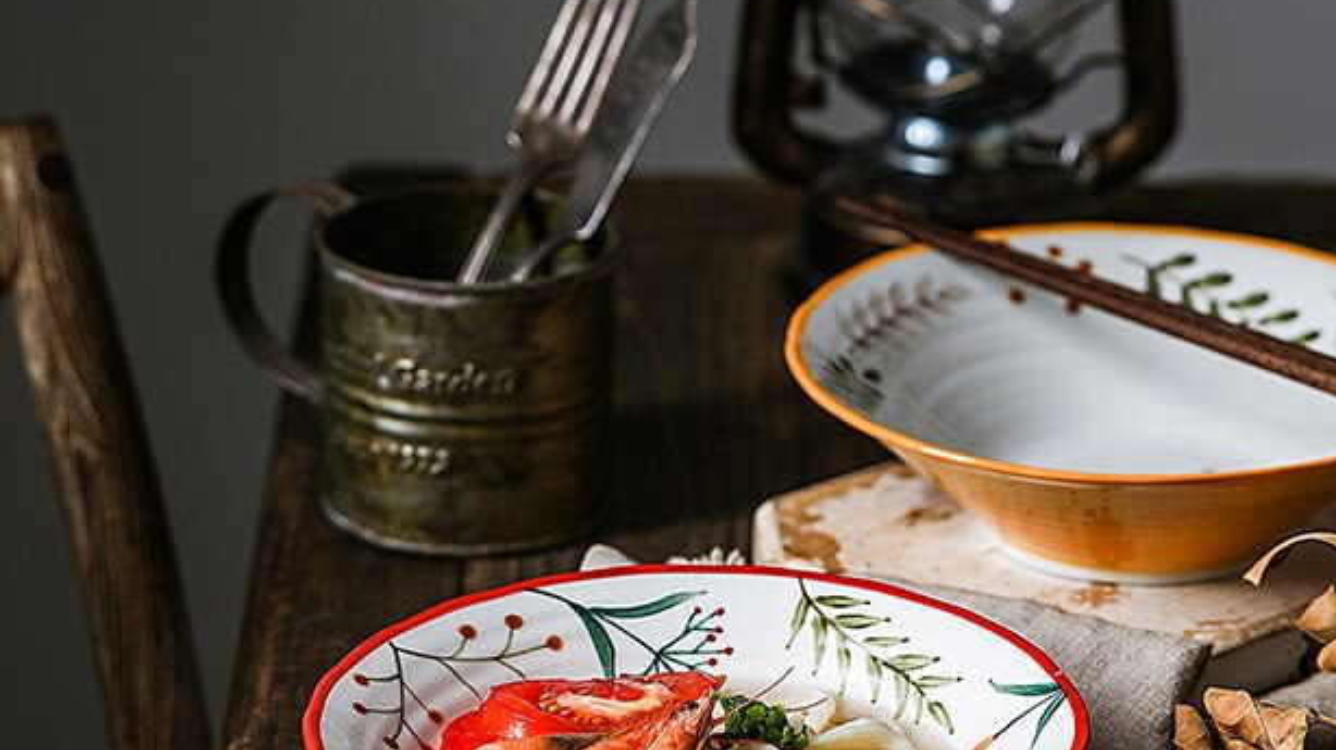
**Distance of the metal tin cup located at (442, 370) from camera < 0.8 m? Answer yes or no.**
no

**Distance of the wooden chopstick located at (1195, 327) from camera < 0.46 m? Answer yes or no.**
no

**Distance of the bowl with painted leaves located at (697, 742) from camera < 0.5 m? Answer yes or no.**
no

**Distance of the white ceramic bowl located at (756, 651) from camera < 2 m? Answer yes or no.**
yes

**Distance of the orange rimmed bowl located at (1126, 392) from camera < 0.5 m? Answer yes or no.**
no

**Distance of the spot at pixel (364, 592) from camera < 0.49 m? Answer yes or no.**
no

